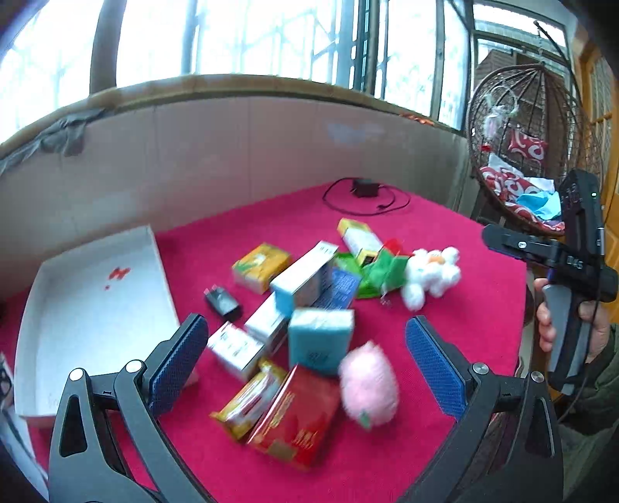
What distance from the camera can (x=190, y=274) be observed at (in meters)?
0.325

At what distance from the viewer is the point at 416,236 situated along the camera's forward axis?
1.516ft

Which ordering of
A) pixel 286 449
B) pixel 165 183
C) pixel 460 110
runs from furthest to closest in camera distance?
pixel 460 110
pixel 165 183
pixel 286 449

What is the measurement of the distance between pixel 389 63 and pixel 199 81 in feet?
3.560

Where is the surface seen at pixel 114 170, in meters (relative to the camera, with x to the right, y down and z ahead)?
(-0.333, -0.144, 0.295)

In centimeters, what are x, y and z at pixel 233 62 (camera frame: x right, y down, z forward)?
(-21.7, -56.7, 51.2)

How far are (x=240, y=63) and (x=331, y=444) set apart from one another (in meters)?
0.843

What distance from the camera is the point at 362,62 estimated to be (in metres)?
0.694

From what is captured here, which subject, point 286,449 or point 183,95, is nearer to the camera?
point 286,449

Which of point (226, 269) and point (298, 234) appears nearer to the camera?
point (226, 269)

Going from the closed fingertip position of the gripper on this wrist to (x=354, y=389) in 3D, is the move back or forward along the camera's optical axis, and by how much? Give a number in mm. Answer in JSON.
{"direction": "forward", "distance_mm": 29}

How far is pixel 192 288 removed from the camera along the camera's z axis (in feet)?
0.990

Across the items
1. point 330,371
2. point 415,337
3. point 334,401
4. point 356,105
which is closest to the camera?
point 415,337

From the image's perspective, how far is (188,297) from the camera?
0.938 ft

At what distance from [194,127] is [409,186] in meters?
1.076

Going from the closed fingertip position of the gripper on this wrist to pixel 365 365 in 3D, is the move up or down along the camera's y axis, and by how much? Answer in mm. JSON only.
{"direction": "down", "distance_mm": 53}

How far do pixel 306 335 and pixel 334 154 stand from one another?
604 millimetres

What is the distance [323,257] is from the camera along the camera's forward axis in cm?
23.2

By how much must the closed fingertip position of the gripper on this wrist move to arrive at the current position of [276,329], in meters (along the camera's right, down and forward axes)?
(-0.028, 0.036, 0.083)

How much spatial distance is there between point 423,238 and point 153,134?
1.854ft

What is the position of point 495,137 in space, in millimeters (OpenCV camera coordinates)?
(1192, -734, 1012)

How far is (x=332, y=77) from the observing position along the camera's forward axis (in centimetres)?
77.3

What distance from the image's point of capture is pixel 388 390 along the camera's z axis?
15.4 centimetres

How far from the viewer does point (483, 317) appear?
0.277 m

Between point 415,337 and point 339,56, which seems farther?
point 339,56

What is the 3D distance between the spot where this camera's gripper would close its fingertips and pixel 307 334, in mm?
53

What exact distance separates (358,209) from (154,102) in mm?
503
